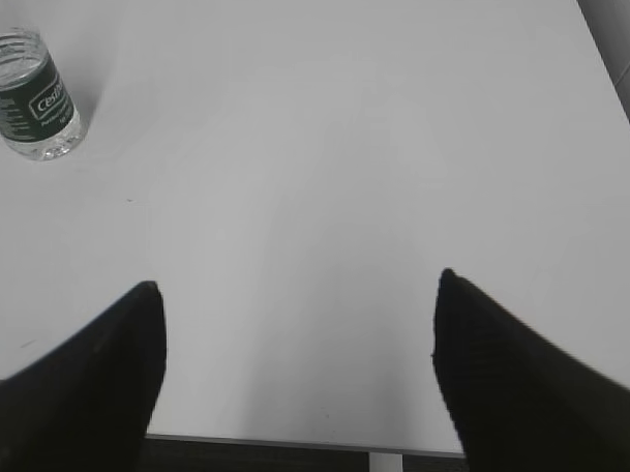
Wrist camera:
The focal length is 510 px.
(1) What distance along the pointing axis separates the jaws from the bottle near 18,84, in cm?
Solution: The bottle near 18,84 is 25 centimetres ahead.
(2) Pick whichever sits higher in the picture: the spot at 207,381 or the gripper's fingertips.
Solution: The gripper's fingertips are higher in the picture.
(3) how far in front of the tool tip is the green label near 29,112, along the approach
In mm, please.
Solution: Still 263 millimetres.
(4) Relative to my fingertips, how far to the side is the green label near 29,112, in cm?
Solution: Around 19 centimetres left.
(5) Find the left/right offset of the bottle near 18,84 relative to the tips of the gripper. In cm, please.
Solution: My estimate is 19 centimetres left.
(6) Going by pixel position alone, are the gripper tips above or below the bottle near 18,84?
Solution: In the image, the gripper tips are below the bottle near 18,84.
